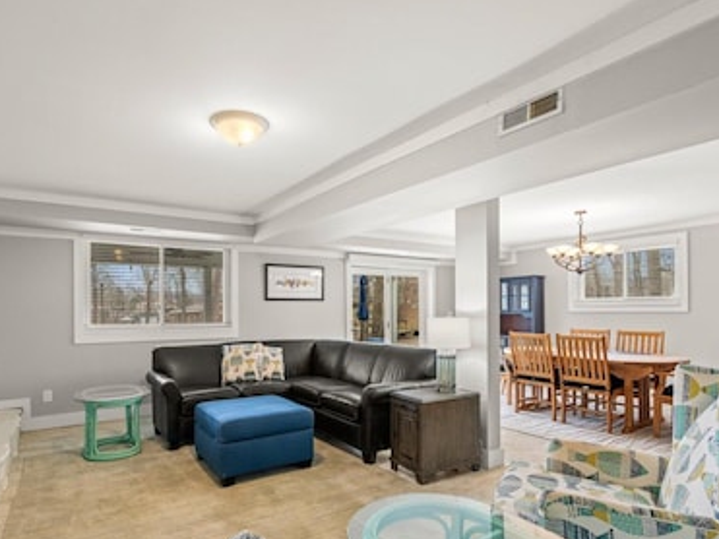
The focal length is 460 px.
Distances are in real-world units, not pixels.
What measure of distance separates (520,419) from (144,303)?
444 cm

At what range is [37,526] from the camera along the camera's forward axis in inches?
91.3

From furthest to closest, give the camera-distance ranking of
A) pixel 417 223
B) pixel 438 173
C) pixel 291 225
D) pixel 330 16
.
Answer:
pixel 417 223, pixel 291 225, pixel 438 173, pixel 330 16

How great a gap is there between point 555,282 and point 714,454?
20.5 feet

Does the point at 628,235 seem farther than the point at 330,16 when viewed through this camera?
Yes

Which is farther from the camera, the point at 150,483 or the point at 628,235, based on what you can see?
the point at 628,235

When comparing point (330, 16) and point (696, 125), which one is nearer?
point (330, 16)

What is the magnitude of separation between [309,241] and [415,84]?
335 cm

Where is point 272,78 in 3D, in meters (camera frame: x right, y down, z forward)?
(-0.43, -0.89, 2.24)

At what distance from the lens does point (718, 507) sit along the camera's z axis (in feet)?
4.90

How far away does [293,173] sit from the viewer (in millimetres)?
3736

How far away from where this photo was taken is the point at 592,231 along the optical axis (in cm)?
671

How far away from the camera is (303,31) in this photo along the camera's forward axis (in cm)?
191

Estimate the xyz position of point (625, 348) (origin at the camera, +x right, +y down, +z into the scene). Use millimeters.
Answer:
(3187, 1003, 5887)

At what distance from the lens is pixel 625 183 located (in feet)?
14.3

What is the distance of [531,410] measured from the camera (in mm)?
5665

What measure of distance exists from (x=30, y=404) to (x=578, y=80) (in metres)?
5.17

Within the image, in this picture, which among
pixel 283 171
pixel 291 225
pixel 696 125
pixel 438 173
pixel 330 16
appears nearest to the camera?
pixel 330 16

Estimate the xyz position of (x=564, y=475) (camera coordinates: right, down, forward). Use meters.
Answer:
(0.90, 0.93, 2.07)

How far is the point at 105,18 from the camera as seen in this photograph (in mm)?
1751

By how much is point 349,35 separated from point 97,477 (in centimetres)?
327

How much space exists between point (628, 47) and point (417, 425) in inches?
94.8

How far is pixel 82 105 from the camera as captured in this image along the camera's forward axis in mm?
2409
